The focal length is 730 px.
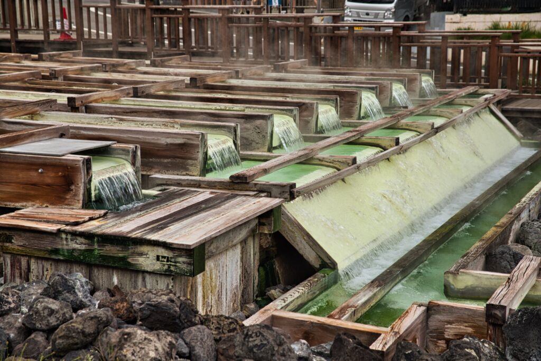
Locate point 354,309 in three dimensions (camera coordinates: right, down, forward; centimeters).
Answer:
(58, 89, 502)

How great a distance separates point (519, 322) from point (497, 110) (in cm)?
934

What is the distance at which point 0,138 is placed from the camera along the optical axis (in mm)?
5574

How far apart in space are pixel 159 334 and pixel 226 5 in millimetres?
13468

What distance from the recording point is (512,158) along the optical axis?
11781mm

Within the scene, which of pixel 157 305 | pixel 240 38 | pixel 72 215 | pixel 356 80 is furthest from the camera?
pixel 240 38

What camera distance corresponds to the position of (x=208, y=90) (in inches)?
405

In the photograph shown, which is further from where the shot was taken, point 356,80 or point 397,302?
point 356,80

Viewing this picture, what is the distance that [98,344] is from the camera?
383 centimetres

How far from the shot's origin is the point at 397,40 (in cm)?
1426

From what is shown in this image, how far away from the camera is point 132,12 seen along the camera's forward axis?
15766mm

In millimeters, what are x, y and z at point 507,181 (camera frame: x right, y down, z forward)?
(3188, 7, 9797)

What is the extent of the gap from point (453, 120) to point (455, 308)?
6.28 meters

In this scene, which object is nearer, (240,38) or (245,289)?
(245,289)

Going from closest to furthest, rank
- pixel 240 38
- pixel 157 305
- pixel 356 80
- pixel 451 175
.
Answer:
pixel 157 305 < pixel 451 175 < pixel 356 80 < pixel 240 38

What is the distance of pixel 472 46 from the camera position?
528 inches

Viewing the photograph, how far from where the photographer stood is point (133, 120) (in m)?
7.21

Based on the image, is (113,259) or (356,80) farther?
(356,80)

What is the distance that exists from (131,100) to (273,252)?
386 centimetres

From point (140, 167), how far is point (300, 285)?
5.71 ft

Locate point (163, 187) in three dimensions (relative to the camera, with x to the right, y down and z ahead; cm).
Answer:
(-90, 6, 612)

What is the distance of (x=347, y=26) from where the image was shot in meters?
14.1

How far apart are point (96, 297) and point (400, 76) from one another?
9.25 metres
